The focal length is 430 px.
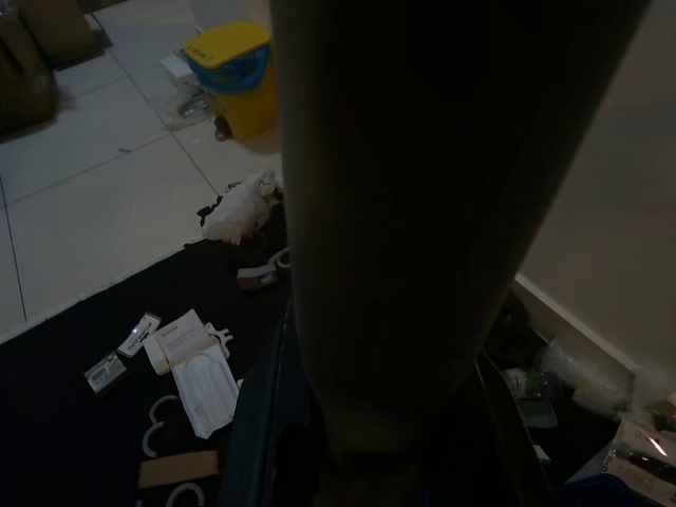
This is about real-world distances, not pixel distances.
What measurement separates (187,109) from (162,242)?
1.110 ft

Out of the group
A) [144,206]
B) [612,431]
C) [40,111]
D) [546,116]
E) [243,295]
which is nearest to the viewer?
[546,116]

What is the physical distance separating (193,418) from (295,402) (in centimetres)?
42.4

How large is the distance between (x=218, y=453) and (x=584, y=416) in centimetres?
35.9

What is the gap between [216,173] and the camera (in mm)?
698

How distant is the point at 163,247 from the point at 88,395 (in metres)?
0.214

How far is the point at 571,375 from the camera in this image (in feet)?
1.362

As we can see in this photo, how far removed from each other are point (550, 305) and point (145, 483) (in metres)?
0.438

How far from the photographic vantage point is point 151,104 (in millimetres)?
839

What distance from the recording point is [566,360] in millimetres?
423

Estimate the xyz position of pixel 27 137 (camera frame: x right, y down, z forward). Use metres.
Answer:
(-0.607, -0.220, 0.794)

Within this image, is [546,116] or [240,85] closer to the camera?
[546,116]

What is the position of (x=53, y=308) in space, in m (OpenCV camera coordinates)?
(-0.380, 0.073, 0.542)

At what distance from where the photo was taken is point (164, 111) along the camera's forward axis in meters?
0.818

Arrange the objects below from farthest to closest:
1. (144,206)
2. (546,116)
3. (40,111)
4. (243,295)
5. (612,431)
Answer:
1. (40,111)
2. (144,206)
3. (243,295)
4. (612,431)
5. (546,116)

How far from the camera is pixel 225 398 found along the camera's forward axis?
441 mm

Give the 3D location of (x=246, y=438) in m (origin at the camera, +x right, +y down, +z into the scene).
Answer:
(-0.014, 0.027, 0.061)

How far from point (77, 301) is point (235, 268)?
0.210 meters

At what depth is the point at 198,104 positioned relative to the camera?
81.5cm

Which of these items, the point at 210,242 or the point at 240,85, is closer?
the point at 210,242

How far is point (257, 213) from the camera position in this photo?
0.570 meters

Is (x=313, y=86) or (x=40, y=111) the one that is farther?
(x=40, y=111)

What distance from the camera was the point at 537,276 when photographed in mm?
441
